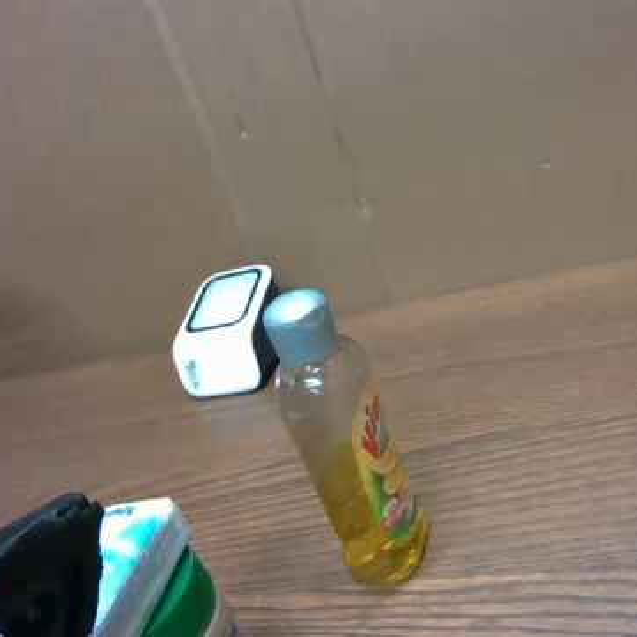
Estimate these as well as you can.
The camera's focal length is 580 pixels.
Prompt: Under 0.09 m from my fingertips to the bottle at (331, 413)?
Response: No

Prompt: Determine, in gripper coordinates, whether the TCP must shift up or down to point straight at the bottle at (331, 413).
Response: Down

